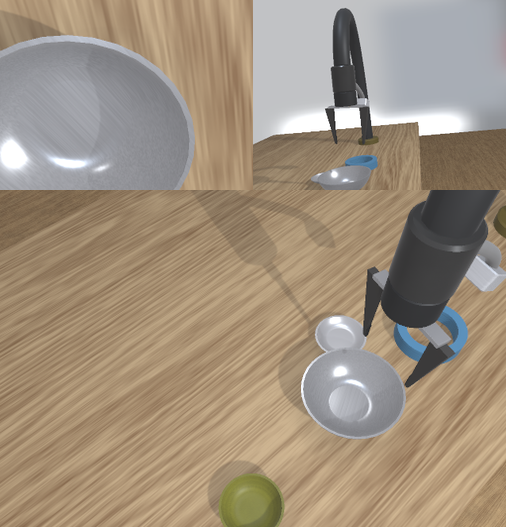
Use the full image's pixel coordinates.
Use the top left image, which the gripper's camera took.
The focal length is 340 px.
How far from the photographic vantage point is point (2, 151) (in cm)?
21.9

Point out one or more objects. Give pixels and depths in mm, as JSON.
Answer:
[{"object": "bowl", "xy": [71, 136], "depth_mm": 231}]

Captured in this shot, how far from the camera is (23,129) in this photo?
22.5 centimetres

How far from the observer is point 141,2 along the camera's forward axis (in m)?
0.197

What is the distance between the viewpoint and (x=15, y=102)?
213mm

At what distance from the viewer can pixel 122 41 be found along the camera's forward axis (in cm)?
20.7

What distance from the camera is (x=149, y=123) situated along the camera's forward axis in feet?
0.721

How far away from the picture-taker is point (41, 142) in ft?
0.761
